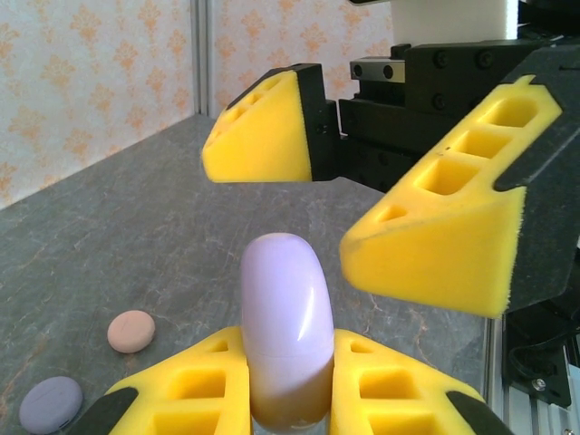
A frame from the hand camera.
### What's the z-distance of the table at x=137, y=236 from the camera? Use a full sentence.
The camera is separated from the table at x=137, y=236 by 53.2 cm.

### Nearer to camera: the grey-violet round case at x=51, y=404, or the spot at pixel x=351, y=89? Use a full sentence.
Between the spot at pixel x=351, y=89 and the grey-violet round case at x=51, y=404, the nearer to the camera turns out to be the grey-violet round case at x=51, y=404.

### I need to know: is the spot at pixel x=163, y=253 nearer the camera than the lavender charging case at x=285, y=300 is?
no

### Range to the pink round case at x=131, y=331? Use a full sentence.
The pink round case at x=131, y=331 lies at roughly 39.1 cm from the camera.

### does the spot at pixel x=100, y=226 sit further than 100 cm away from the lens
no

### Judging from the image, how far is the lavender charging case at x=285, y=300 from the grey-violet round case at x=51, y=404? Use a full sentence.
The distance separating the lavender charging case at x=285, y=300 and the grey-violet round case at x=51, y=404 is roughly 36.6 cm.

